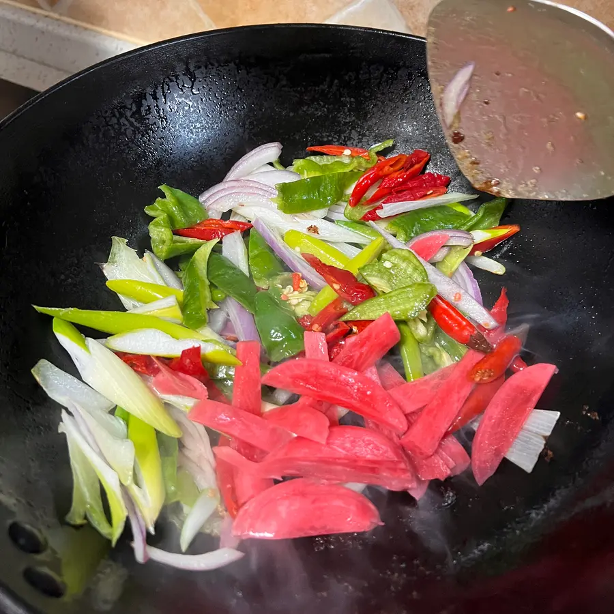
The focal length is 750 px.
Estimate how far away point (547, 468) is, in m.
0.309
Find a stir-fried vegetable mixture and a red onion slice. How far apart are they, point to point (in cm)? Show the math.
Stir-fried vegetable mixture: pixel (294, 354), depth ≈ 32.6 cm
Red onion slice: pixel (196, 559), depth ≈ 28.4 cm
Offset across the image ≈ 8.3 cm
Depth offset = 32.6 − 28.4 = 4.2 cm
Total distance = √(offset across the image² + depth offset²) = √(8.3² + 4.2²) = 9.3 cm
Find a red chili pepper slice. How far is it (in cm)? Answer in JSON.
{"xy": [213, 229], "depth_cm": 36.2}
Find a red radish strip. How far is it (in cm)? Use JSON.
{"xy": [327, 469], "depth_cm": 29.4}
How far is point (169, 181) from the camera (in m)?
0.365
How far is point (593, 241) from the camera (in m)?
0.334
